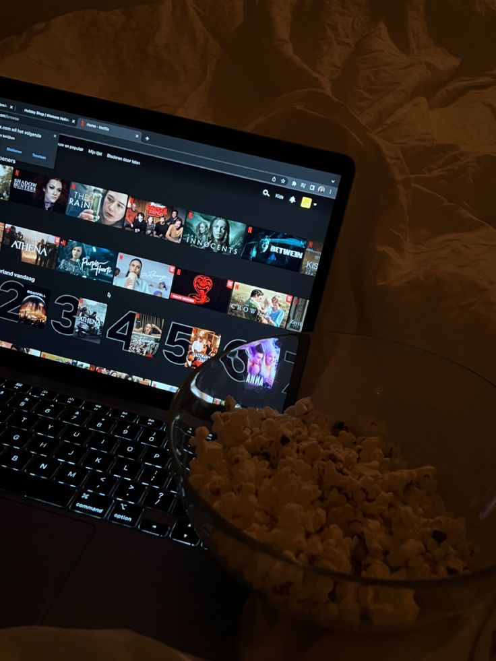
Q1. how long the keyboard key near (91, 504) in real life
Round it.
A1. 2 cm

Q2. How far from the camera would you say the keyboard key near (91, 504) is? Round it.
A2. 56 cm

